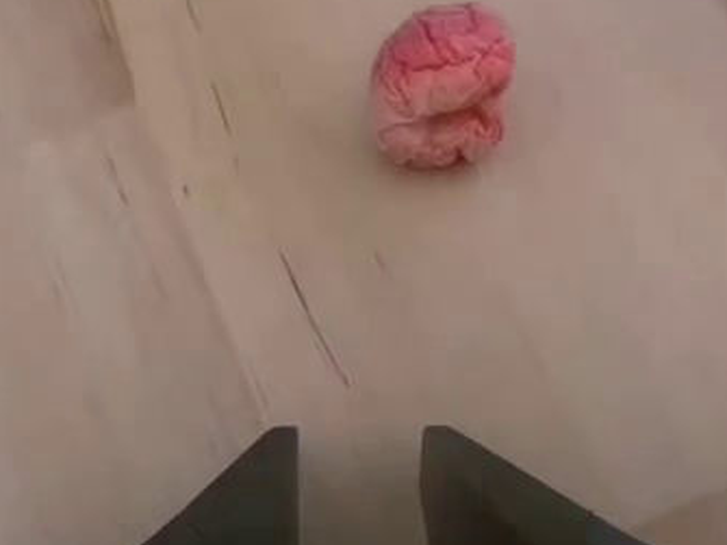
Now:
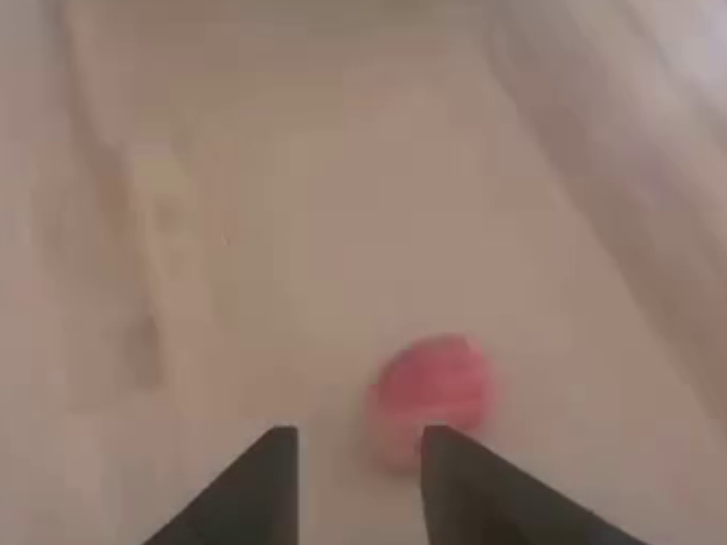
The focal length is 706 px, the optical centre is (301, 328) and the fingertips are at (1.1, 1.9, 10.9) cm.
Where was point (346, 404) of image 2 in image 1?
[346, 87]
